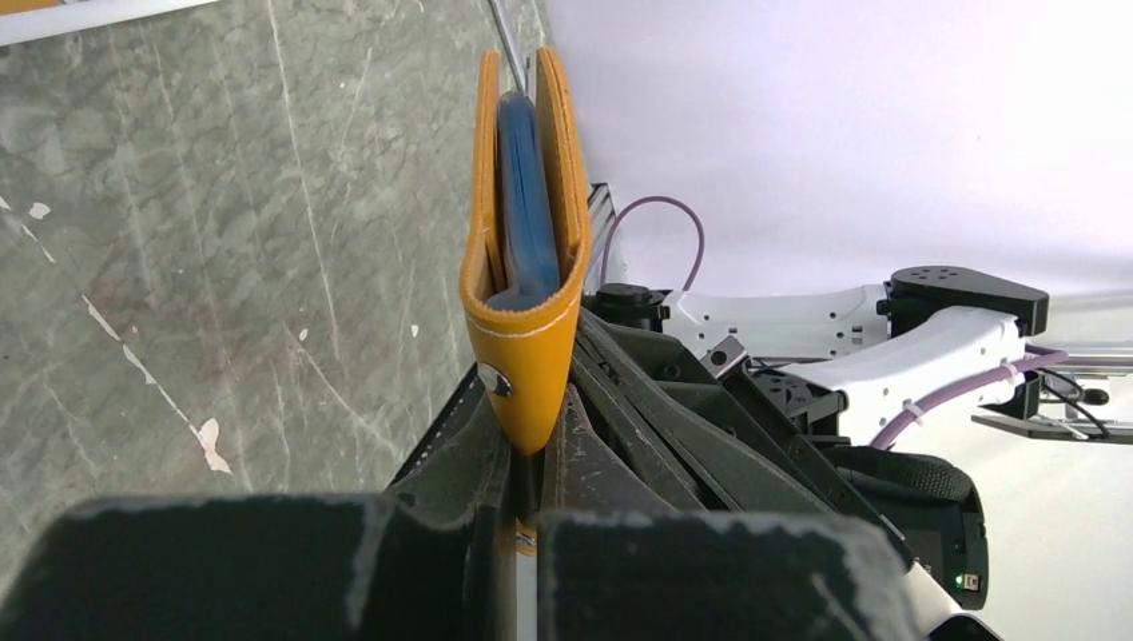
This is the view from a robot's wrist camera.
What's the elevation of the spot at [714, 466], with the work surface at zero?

Approx. 26.7 cm.

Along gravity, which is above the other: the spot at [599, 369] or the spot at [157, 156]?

The spot at [599, 369].

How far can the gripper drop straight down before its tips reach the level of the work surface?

Approx. 22.9 cm.

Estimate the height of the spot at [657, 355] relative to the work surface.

Approx. 24.2 cm.

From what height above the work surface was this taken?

Approx. 29.7 cm.

